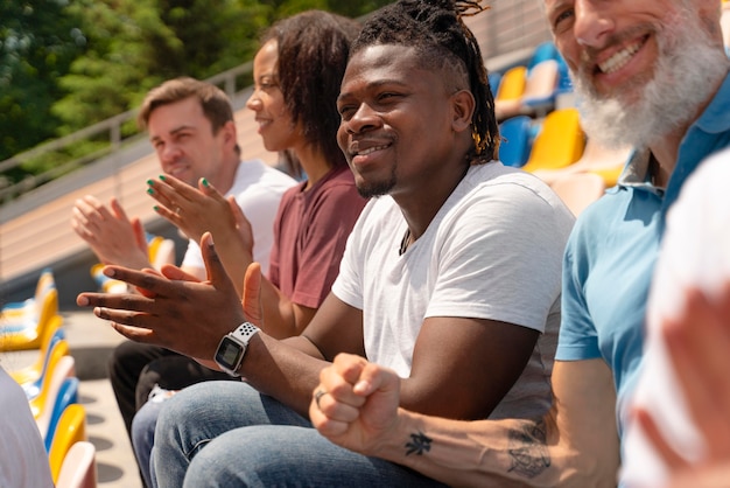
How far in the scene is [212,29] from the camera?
17250 millimetres

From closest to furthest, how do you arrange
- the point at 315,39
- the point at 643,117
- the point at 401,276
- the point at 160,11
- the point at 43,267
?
the point at 643,117, the point at 401,276, the point at 315,39, the point at 43,267, the point at 160,11

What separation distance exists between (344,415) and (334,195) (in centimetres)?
133

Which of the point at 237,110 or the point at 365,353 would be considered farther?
the point at 237,110

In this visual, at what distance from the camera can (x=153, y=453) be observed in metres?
2.05

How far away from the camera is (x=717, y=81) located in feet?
4.66

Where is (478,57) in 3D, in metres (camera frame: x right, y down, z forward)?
(0.24, -0.40, 2.09)

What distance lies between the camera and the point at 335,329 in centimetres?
219

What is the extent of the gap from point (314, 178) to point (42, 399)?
48.1 inches

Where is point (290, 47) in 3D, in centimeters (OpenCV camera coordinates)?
(-22, -59, 292)

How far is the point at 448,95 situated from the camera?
77.7 inches

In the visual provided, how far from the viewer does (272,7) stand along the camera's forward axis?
19.2m

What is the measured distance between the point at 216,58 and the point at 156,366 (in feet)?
49.7

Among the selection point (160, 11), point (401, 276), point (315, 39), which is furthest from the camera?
point (160, 11)

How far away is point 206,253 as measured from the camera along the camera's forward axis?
6.00 feet

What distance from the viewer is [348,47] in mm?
2881

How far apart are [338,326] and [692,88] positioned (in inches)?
40.7

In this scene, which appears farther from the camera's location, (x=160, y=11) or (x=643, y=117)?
(x=160, y=11)

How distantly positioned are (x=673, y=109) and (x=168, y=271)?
1037mm

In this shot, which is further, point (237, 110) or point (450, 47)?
point (237, 110)

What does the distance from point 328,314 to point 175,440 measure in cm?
48

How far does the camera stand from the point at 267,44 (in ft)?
10.0

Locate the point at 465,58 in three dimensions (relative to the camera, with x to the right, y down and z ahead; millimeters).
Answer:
(211, -387, 2045)
